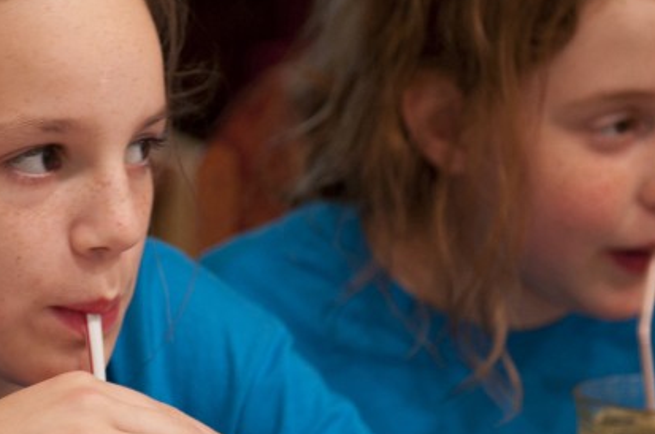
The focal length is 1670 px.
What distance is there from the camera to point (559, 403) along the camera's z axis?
1.41 metres

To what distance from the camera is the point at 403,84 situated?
1.39m

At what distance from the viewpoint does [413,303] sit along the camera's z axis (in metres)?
1.39

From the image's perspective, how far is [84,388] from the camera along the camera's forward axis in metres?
0.88

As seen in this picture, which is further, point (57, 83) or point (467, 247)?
point (467, 247)

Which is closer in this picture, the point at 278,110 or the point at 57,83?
the point at 57,83

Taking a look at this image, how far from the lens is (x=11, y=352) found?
95 centimetres

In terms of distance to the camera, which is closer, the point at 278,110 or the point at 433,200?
the point at 433,200

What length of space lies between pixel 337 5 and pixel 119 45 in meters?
0.57

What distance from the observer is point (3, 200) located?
3.01ft

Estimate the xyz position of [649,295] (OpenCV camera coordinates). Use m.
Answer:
(0.24, 0.06, 1.27)

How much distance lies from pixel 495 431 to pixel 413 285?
0.14 m

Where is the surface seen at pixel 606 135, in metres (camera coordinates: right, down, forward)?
(0.21, -0.06, 1.29)

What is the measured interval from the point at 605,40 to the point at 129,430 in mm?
575

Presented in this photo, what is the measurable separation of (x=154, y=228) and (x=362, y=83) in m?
0.22

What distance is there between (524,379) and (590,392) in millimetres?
282

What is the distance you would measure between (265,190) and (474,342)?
506mm

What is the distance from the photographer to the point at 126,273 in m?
0.96

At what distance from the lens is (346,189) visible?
1455mm

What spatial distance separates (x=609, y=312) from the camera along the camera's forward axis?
132 cm

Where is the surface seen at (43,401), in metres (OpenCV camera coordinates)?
(-0.15, 0.10, 0.88)

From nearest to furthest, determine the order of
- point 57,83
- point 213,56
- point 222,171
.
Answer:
point 57,83 → point 213,56 → point 222,171

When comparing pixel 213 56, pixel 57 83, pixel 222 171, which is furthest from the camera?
pixel 222 171
